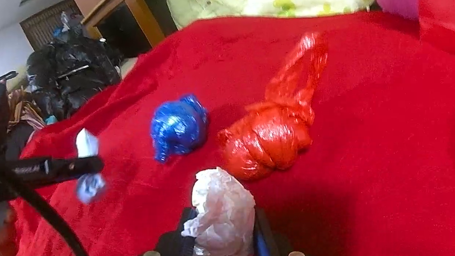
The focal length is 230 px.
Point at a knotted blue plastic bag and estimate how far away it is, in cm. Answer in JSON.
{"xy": [178, 127], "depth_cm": 23.7}
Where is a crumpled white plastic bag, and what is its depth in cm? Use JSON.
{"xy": [220, 222], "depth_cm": 9.8}
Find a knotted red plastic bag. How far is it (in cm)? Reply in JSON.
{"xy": [272, 130], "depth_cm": 15.0}
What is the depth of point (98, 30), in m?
0.931
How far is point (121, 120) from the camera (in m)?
0.502
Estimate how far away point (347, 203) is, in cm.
13.1
